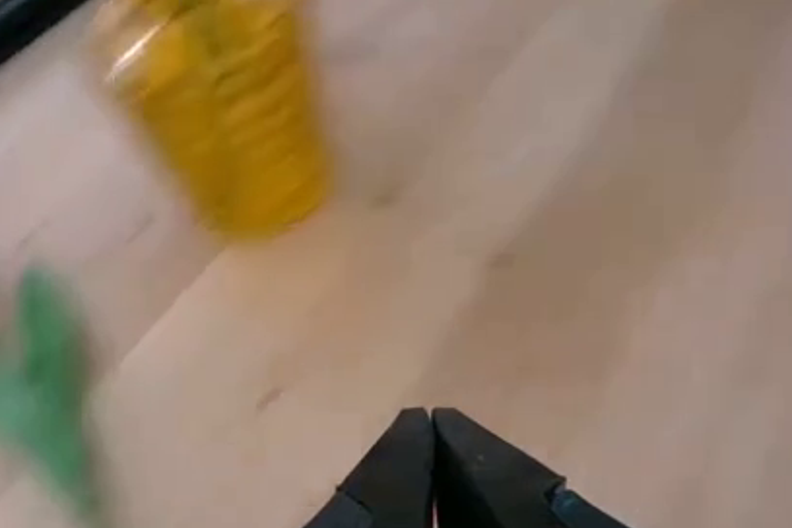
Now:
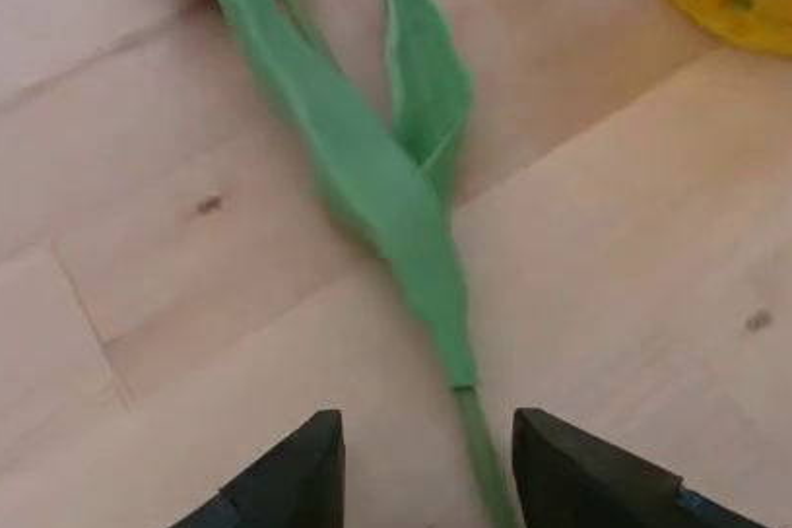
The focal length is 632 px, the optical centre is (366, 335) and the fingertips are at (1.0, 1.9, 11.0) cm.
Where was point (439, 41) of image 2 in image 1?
[53, 298]
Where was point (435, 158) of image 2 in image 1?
[57, 372]
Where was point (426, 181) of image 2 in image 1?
[43, 396]
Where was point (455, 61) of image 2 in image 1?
[64, 306]
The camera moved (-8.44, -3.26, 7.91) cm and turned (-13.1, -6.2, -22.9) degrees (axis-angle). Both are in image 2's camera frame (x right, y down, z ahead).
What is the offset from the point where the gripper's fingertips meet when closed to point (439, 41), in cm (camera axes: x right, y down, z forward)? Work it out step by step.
Same point in image 1: (53, 298)
Lens distortion: small
Without the rotation = (53, 298) rotated by (13.1, 6.2, 22.9) degrees = (184, 47)
Shift in x = 184 - 439 = -255 px
Pixels from centre = 184 - 366 = -182 px
Depth = (focal length × move right - pixels from centre × move ahead) / shift = (632 × (-8.44) - (-182) × 7.91) / (-255) = (-5334.08 - (-1439.62)) / (-255) = -3894.46 / (-255) = 15.3 cm
Right of the camera = (x - centre x) × depth / focal length = (439 - 366) × 15.3 / 632 = 1.8 cm
Down from the camera = (y - centre y) × depth / focal length = (41 - 335) × 15.3 / 632 = -7.1 cm
From the fingertips = (right, down, depth) - fingertips = (1.8, -7.1, 15.3) - (1.0, 1.9, 11.0) = (0.8, -9.0, 4.3) cm
Between the fingers? no
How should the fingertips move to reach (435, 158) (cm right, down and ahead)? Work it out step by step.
Same point in image 1: (57, 372)
Lens distortion: small
Without the rotation = (57, 372) rotated by (13.1, 6.2, 22.9) degrees = (166, 122)
Shift in x = 166 - 435 = -269 px
Pixels from centre = 166 - 366 = -200 px
Depth = (focal length × move right - pixels from centre × move ahead) / shift = (632 × (-8.44) - (-200) × 7.91) / (-269) = (-5334.08 - (-1582)) / (-269) = -3752.08 / (-269) = 13.9 cm
Right of the camera = (x - centre x) × depth / focal length = (435 - 366) × 13.9 / 632 = 1.5 cm
Down from the camera = (y - centre y) × depth / focal length = (158 - 335) × 13.9 / 632 = -3.9 cm
From the fingertips = (right, down, depth) - fingertips = (1.5, -3.9, 13.9) - (1.0, 1.9, 11.0) = (0.5, -5.8, 2.9) cm
Between the fingers? no
